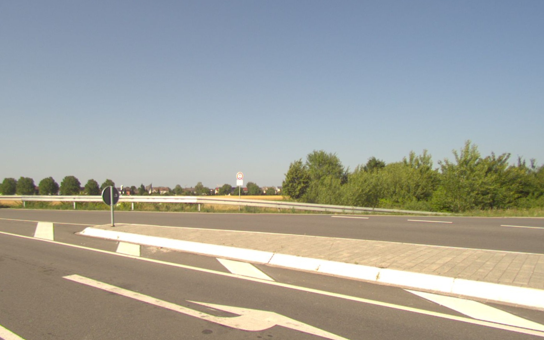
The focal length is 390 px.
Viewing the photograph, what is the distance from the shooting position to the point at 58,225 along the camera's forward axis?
43.2ft

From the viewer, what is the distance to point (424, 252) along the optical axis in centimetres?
751

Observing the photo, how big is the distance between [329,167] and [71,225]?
2329 inches

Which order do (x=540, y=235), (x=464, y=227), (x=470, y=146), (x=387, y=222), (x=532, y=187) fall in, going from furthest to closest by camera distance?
(x=532, y=187), (x=470, y=146), (x=387, y=222), (x=464, y=227), (x=540, y=235)

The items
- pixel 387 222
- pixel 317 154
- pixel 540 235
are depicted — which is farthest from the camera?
pixel 317 154

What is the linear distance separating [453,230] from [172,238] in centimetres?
867

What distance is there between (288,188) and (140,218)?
66.1 feet

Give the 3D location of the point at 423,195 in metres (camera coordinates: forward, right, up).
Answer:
(34.59, 12.77, -2.18)

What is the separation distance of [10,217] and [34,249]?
10.3 meters

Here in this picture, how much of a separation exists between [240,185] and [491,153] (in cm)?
2185

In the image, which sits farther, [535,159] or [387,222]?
[535,159]

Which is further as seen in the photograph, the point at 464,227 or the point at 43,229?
the point at 464,227

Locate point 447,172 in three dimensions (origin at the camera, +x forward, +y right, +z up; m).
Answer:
(32.72, 13.86, -0.23)

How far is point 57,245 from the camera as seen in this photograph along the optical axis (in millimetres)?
9001

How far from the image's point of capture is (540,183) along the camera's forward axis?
1417 inches

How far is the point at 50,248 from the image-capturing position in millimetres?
8506

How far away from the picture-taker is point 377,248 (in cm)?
796

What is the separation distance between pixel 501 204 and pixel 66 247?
108 ft

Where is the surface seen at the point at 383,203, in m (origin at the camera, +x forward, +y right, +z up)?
(34.31, 9.42, -2.79)

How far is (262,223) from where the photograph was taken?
1401 centimetres

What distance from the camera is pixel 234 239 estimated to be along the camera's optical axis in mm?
8923

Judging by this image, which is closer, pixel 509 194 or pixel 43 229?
pixel 43 229

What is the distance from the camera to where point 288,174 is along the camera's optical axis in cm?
3500
